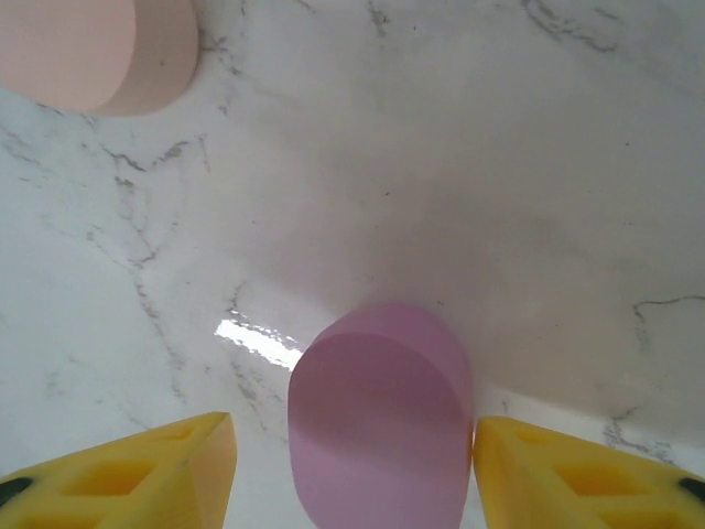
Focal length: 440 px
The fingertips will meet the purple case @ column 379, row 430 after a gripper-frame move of 0.5 cm to the right, 0.3 cm up and 0.2 cm back.
